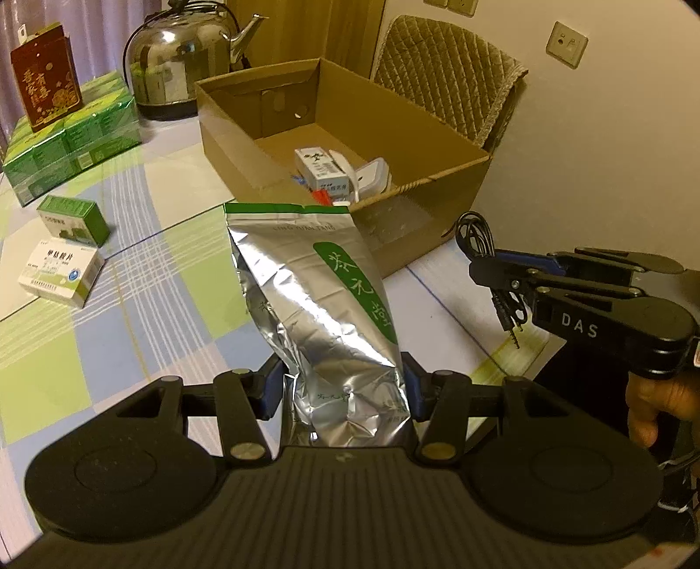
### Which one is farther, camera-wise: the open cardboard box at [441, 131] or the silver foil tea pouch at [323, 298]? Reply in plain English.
The more distant is the open cardboard box.

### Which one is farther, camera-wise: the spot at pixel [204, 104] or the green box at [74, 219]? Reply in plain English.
The more distant is the spot at pixel [204, 104].

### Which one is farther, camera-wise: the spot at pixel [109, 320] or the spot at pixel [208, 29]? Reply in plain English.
The more distant is the spot at pixel [208, 29].

